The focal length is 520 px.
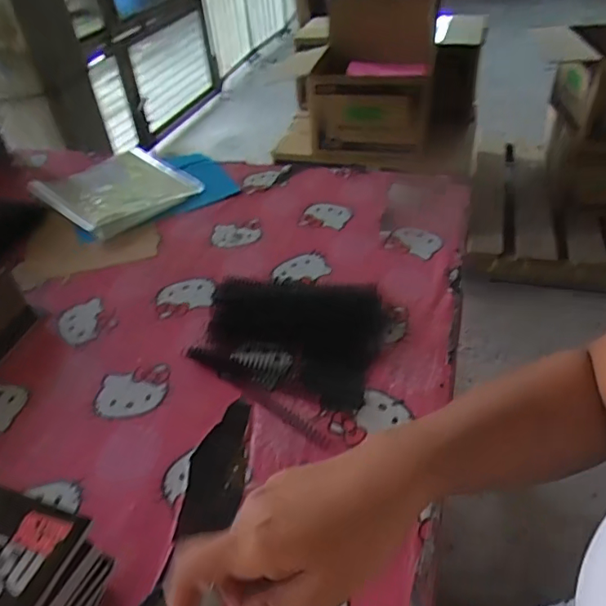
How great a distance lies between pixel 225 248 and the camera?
79.8cm

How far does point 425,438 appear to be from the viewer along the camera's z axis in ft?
0.966

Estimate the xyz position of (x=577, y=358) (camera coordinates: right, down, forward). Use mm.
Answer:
(183, 37, 350)

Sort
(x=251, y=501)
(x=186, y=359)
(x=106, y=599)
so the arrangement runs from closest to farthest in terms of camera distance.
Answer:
(x=251, y=501) → (x=106, y=599) → (x=186, y=359)

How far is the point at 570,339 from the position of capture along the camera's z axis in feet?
5.855

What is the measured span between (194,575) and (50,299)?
1.838 ft

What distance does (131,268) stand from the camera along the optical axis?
75.8 cm

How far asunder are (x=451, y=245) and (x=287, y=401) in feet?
1.127

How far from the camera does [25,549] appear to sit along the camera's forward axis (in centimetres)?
35.6

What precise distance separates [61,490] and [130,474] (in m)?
0.064

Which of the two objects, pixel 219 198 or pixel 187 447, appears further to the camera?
pixel 219 198

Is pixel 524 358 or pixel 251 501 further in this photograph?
pixel 524 358

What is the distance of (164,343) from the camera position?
63.5cm

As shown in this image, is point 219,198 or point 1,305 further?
point 219,198

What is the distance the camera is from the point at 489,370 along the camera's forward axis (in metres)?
1.731

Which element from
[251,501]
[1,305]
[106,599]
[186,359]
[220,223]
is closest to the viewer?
[251,501]

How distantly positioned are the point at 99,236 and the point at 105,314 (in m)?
0.191

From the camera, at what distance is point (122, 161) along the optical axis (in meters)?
1.019

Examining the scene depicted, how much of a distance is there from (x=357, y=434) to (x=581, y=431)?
9.18 inches

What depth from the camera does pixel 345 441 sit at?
0.517m

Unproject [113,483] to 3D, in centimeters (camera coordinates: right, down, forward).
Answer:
(-18.3, 17.5, 50.9)

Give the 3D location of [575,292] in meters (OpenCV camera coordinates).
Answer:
(0.964, -0.036, 1.857)

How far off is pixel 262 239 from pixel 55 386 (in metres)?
0.356
